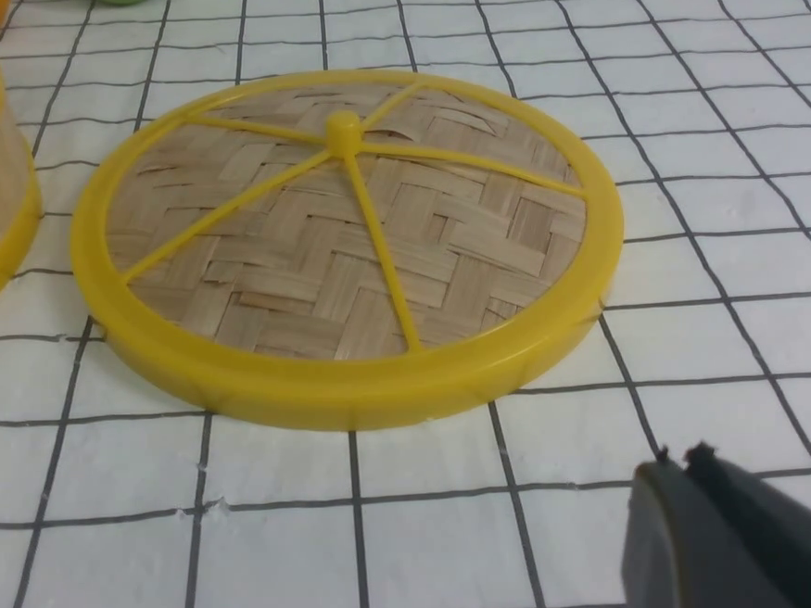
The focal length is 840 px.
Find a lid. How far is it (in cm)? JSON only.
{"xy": [348, 213], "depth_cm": 31.1}
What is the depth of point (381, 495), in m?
0.262
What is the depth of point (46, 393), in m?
0.298
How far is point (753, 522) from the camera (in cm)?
9.2
